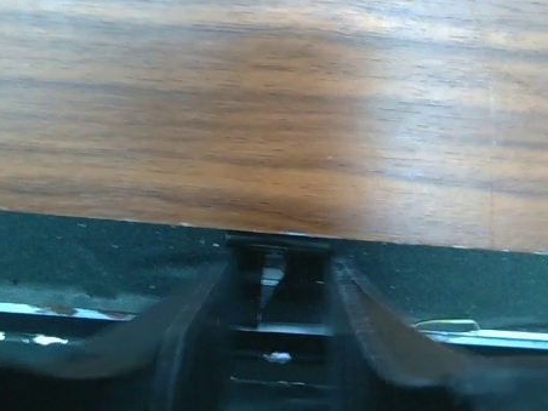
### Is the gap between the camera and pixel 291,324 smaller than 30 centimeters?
Yes.

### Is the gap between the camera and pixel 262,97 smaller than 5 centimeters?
No.

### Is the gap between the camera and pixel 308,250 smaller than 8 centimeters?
No.

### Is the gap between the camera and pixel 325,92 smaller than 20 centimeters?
Yes.

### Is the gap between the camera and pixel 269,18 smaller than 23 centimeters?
Yes.

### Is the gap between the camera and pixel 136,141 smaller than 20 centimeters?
Yes.

